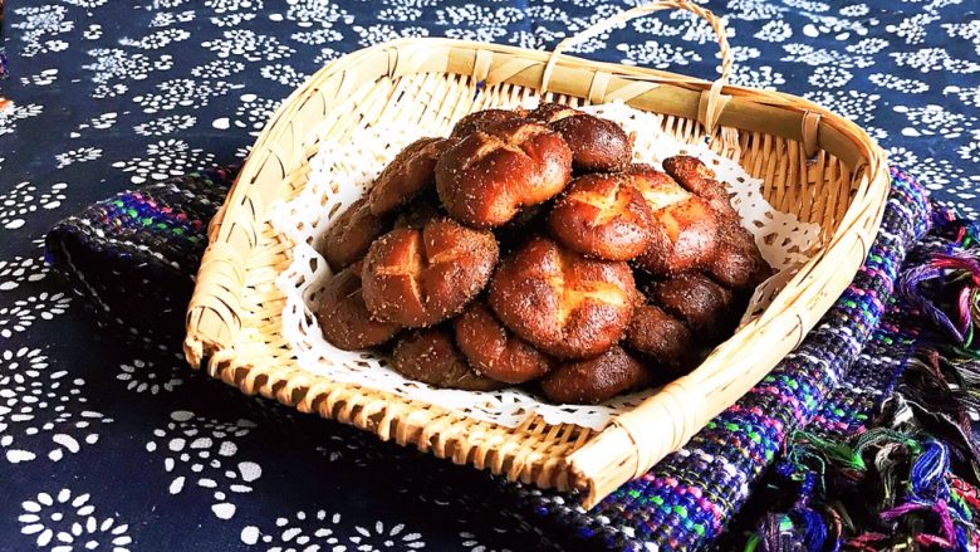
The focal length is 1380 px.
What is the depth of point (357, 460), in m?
0.615
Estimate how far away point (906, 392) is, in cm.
64.4
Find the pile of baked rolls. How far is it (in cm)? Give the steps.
Location: (537, 258)
Edge pixels: (326, 258), (770, 269)
Apparent size = √((770 - 326)² + (269 - 258)²) = 444 px
Physical size ≈ 19.6 cm
Distance from the camera = focal length · physical size / apparent size = 1380 · 19.6 / 444 = 60.9 cm
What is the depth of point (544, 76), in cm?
79.3
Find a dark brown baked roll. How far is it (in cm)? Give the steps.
Location: (563, 299)
Edge pixels: (490, 282), (630, 316)
Apparent size = √((630 - 490)² + (316 - 282)²) = 144 px
Physical size ≈ 6.2 cm
Distance from the camera = focal length · physical size / apparent size = 1380 · 6.2 / 144 = 59.4 cm
